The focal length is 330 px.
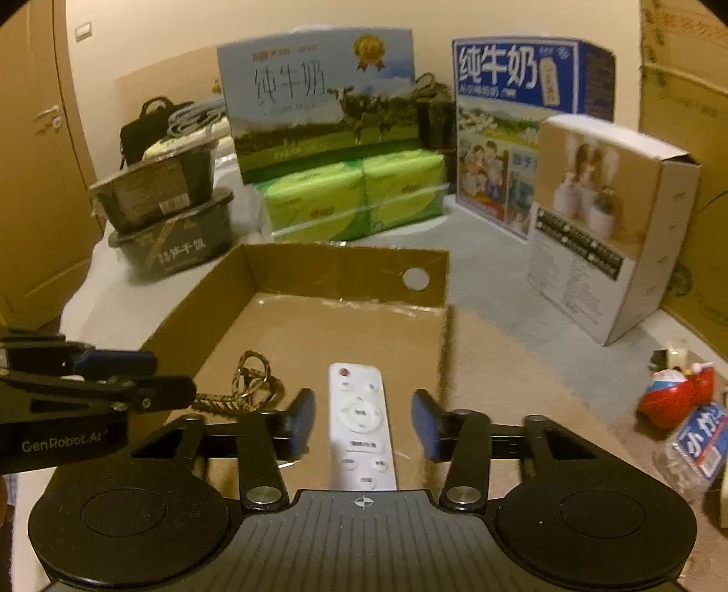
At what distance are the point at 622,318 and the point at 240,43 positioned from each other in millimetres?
507

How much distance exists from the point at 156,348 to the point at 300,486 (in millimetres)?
150

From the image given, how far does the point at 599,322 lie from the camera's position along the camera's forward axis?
257 millimetres

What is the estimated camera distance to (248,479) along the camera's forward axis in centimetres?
6.2

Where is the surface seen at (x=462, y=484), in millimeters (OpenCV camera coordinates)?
(20, 35, 61)

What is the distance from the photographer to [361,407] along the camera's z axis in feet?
0.743

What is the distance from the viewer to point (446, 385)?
252 millimetres

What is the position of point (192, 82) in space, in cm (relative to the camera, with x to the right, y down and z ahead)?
(-70.6, -96.1, 103.3)

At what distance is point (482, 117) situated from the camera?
0.392m

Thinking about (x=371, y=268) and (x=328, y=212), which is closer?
(x=371, y=268)

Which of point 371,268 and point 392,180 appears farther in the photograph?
point 392,180

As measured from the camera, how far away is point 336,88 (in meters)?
0.375

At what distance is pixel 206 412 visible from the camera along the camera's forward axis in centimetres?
24.3

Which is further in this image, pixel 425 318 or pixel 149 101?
pixel 149 101

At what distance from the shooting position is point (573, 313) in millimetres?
288

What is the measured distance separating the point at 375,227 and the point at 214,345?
264 mm

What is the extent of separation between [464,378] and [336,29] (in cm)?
43.8

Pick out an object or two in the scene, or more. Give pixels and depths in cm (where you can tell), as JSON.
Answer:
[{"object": "small packet", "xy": [696, 442]}, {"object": "braided cord keychain", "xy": [248, 387]}, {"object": "shallow cardboard tray", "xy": [346, 269], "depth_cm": 31.9}, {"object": "red figurine", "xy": [674, 392]}, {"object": "white remote", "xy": [362, 424], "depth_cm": 21.4}]
